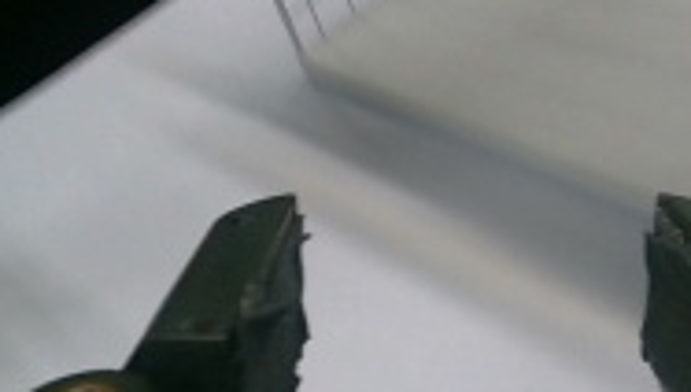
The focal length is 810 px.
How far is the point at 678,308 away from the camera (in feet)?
0.289

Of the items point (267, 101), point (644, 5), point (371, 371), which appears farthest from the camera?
point (267, 101)

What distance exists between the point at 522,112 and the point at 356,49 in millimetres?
117

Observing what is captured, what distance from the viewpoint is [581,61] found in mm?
358

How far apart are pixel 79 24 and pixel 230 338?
3.825 feet

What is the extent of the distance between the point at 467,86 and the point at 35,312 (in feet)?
0.741

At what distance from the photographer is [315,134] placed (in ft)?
1.335

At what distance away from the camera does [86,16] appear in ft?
3.773

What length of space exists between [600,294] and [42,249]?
27.6cm

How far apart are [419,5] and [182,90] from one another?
147 millimetres

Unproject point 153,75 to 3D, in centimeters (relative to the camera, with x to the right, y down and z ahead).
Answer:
(-11.6, -7.3, 50.3)

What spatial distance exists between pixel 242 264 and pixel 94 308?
312 millimetres

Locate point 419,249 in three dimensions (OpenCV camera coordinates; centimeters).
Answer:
(3.1, 2.2, 33.0)

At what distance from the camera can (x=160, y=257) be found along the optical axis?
381 mm

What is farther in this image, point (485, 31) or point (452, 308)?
point (485, 31)

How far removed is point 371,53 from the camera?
0.421 m

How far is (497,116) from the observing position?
0.351 m

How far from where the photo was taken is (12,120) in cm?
51.7

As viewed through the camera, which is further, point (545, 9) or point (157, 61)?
point (157, 61)

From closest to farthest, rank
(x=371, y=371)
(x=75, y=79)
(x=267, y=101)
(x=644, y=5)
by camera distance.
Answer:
(x=371, y=371), (x=644, y=5), (x=267, y=101), (x=75, y=79)

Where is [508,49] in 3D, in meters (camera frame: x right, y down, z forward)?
(0.079, -0.070, 0.383)

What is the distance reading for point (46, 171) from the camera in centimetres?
46.3

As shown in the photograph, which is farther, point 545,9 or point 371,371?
point 545,9
